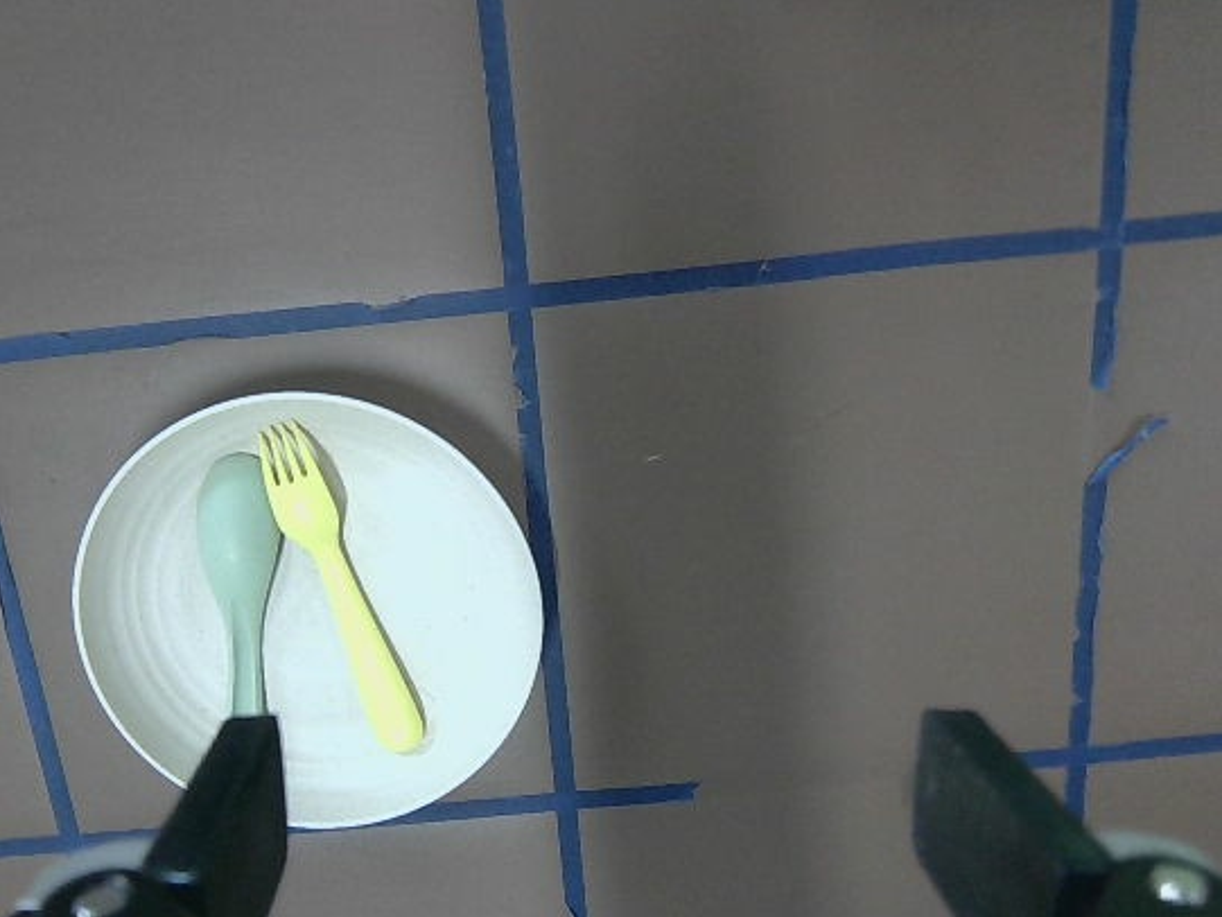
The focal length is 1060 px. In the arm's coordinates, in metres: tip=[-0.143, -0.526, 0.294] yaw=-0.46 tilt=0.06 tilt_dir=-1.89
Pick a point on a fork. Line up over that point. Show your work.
Fork: pixel (306, 509)
Spot straight below the gripper: (558, 390)
Error right in the picture ~ -0.106 m
Error up in the picture ~ -0.045 m
Picture right, in the arm's axes = (cos(yaw), sin(yaw)) = (cos(-0.46), sin(-0.46)) = (0.896, -0.444)
Picture up, in the arm's axes = (-sin(yaw), cos(yaw)) = (0.444, 0.896)
Move = error right * picture right + error up * picture up = -0.106 * (0.896, -0.444) + (-0.045) * (0.444, 0.896) = (-0.115, 0.007) m
Goal = tip + move = (-0.143, -0.526) + (-0.115, 0.007) = (-0.258, -0.519) m
Length of the move = sqrt((-0.115)**2 + 0.007**2) = 0.115 m
Lined up before the move (within 0.02 m)? 0.115 >= 0.02, so no
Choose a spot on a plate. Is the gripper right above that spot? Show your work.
Plate: pixel (437, 543)
Spot straight below the gripper: (558, 390)
Error right in the picture ~ -0.055 m
Error up in the picture ~ -0.067 m
Picture right, in the arm's axes = (cos(yaw), sin(yaw)) = (cos(-0.46), sin(-0.46)) = (0.896, -0.444)
Picture up, in the arm's axes = (-sin(yaw), cos(yaw)) = (0.444, 0.896)
Move = error right * picture right + error up * picture up = -0.055 * (0.896, -0.444) + (-0.067) * (0.444, 0.896) = (-0.079, -0.036) m
Goal = tip + move = (-0.143, -0.526) + (-0.079, -0.036) = (-0.222, -0.562) m
Length of the move = sqrt((-0.079)**2 + (-0.036)**2) = 0.087 m
Lined up (within 0.02 m)? 0.087 >= 0.02, so no
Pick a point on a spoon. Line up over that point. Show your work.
Spoon: pixel (240, 540)
Spot straight below the gripper: (558, 390)
Error right in the picture ~ -0.134 m
Error up in the picture ~ -0.058 m
Picture right, in the arm's axes = (cos(yaw), sin(yaw)) = (cos(-0.46), sin(-0.46)) = (0.896, -0.444)
Picture up, in the arm's axes = (-sin(yaw), cos(yaw)) = (0.444, 0.896)
Move = error right * picture right + error up * picture up = -0.134 * (0.896, -0.444) + (-0.058) * (0.444, 0.896) = (-0.146, 0.008) m
Goal = tip + move = (-0.143, -0.526) + (-0.146, 0.008) = (-0.289, -0.518) m
Length of the move = sqrt((-0.146)**2 + 0.008**2) = 0.146 m
Lined up before the move (within 0.02 m)? 0.146 >= 0.02, so no
